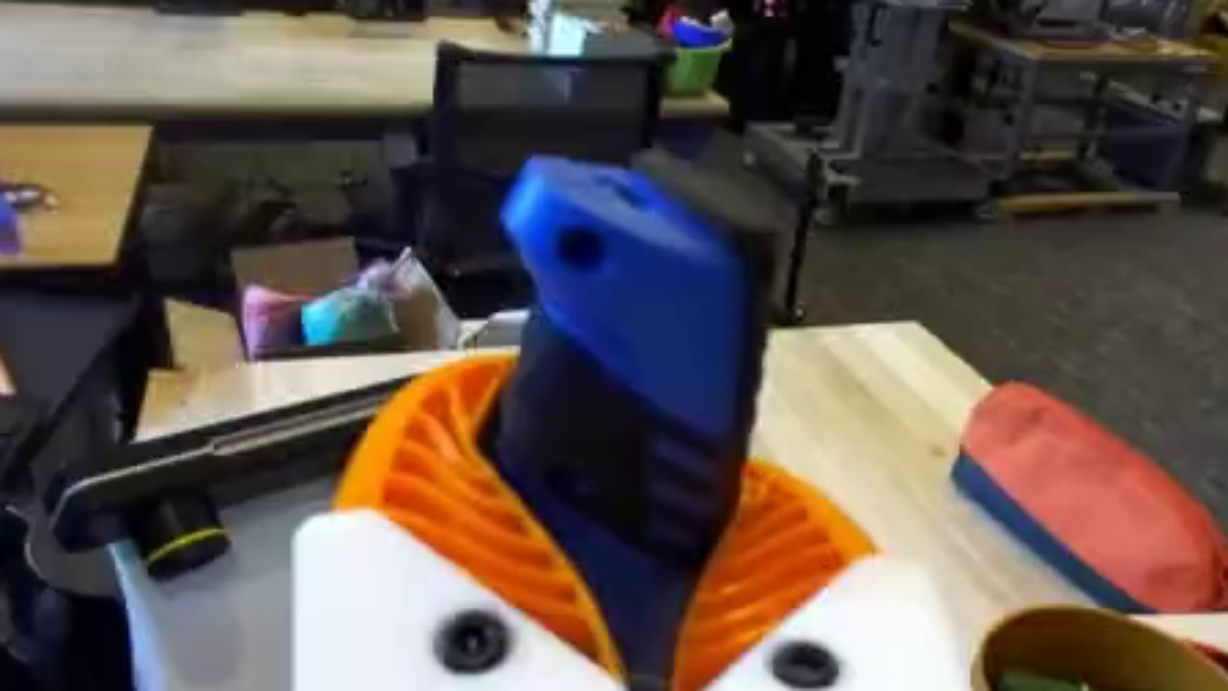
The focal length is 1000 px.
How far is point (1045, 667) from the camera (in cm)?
55.3
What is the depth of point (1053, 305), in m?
3.553
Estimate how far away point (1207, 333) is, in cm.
345.6
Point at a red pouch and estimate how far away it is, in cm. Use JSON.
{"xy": [1097, 494], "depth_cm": 71.2}
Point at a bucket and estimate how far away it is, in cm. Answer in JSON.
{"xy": [1042, 632], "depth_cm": 54.8}
